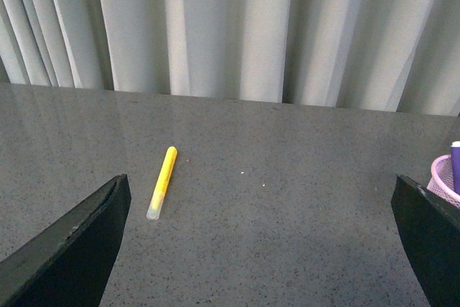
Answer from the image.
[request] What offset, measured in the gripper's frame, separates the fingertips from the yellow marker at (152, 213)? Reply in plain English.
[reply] 4.1 in to the left, 9.3 in down and 8.5 in forward, relative to the hand.
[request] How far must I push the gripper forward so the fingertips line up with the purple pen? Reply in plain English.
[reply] The purple pen is 8.8 in ahead.
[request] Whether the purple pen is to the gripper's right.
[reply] yes
